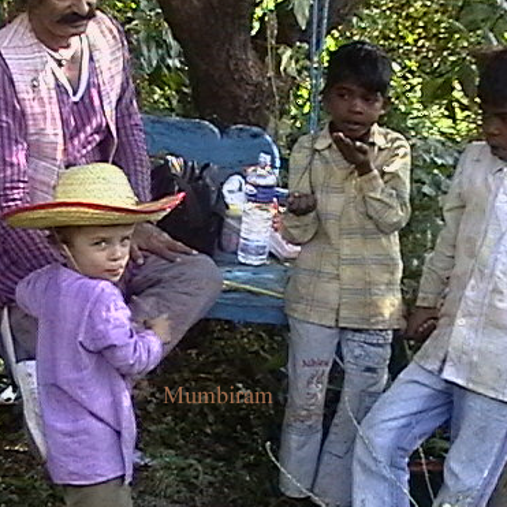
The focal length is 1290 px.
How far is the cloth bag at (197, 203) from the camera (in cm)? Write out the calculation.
Edges: (192, 160), (193, 249)
Actual size ≈ 29.3 cm
Apparent size = √((193 − 192)² + (249 − 160)²) = 89 px
Distance from the camera = focal length × actual size / apparent size = 1290 × 29.3 / 89 = 424.7 cm
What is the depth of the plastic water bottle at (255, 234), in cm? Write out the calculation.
Edges: (259, 203), (251, 265)
Actual size ≈ 20.0 cm
Apparent size = √((259 − 251)² + (265 − 203)²) = 63 px
Distance from the camera = focal length × actual size / apparent size = 1290 × 20.0 / 63 = 409.5 cm
